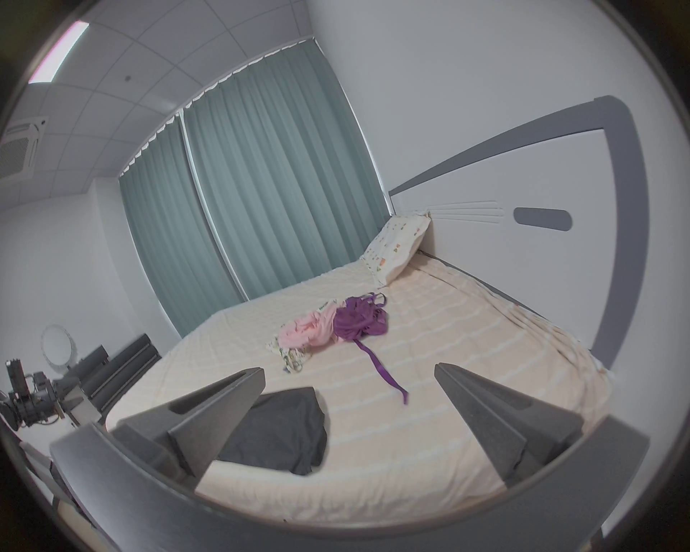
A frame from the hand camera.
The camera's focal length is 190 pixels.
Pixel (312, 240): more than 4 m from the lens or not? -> no
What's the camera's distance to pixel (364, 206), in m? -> 1.738 m
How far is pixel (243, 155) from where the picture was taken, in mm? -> 1541 mm
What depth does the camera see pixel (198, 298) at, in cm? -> 202.7 cm
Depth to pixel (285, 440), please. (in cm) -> 30.5 cm
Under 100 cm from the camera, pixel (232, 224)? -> no
